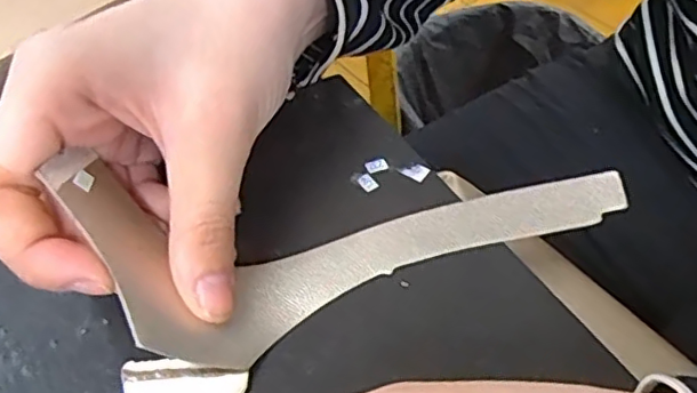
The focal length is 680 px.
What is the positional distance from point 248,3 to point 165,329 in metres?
0.100

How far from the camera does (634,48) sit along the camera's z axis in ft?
1.410

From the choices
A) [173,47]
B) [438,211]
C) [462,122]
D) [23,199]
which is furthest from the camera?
[462,122]

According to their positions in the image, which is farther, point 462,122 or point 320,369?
point 462,122

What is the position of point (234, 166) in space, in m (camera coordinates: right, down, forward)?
(-0.033, -0.009, 0.194)

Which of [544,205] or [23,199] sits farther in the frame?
[544,205]

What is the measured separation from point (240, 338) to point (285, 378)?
1.7cm

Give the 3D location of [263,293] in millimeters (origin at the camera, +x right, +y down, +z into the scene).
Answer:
(-26, 29, 206)

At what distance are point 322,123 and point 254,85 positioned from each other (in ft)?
0.236

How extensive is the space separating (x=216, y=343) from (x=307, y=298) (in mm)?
31

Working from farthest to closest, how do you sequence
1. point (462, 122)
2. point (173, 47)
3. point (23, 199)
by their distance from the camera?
1. point (462, 122)
2. point (173, 47)
3. point (23, 199)

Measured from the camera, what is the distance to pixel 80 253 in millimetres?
173

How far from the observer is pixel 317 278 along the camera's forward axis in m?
0.211

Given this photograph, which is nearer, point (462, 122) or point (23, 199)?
point (23, 199)

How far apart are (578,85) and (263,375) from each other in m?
0.343

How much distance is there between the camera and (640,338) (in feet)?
0.726

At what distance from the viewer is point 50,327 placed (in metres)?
0.203

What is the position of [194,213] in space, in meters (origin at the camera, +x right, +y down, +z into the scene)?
(-0.043, 0.005, 0.188)

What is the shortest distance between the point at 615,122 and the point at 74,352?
0.347 meters

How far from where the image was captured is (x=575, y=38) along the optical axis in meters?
0.974

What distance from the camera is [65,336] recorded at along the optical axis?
0.201 metres

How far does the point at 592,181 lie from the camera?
23.3 cm

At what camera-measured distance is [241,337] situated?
0.640 feet
